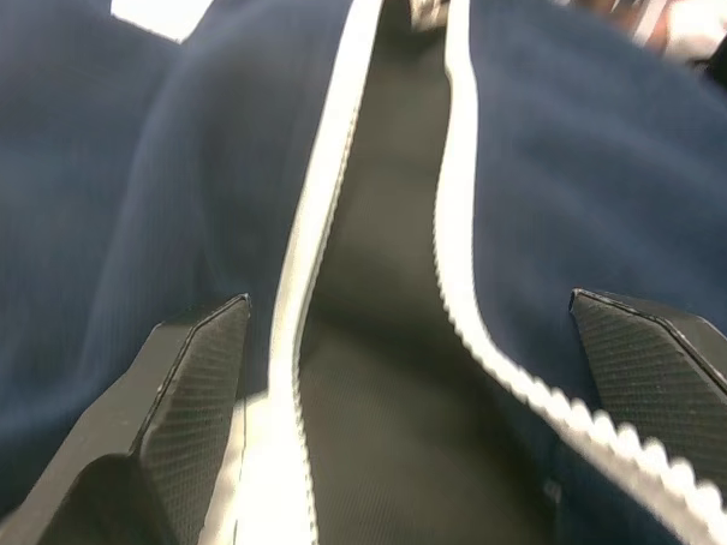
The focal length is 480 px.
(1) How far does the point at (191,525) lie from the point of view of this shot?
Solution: 66 millimetres
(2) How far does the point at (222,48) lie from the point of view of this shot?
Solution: 109 millimetres
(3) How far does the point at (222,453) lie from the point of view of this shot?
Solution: 80 millimetres
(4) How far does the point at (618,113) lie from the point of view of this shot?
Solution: 122 millimetres
